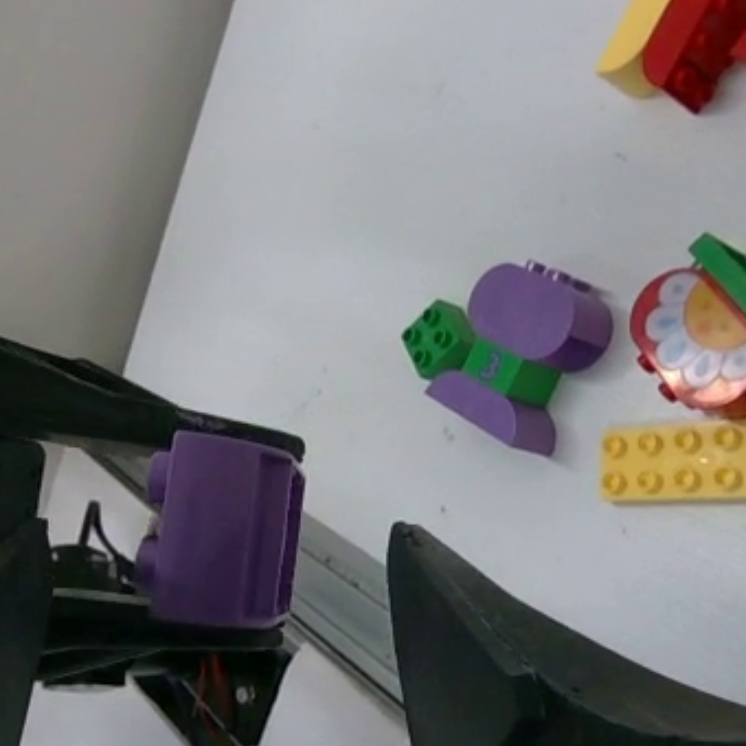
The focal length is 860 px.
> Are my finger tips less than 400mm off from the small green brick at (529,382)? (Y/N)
Y
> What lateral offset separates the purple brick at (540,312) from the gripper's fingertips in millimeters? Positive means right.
138
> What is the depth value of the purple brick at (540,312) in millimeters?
395
